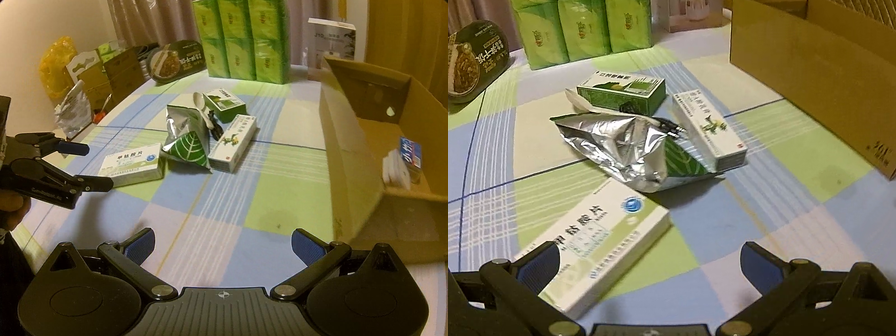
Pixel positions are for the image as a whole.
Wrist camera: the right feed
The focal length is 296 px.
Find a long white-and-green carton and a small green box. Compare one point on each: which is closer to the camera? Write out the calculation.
Long white-and-green carton: pixel (712, 128), depth: about 32.3 cm
Small green box: pixel (623, 92), depth: about 37.7 cm
Compare the depths: 32.3 < 37.7
Closer to the camera: long white-and-green carton
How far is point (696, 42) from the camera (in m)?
0.557
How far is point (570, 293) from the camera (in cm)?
20.0
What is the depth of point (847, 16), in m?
0.398
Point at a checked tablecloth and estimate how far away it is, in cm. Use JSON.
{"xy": [755, 207], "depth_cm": 27.5}
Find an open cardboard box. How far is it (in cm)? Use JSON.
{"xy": [834, 81], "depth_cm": 30.5}
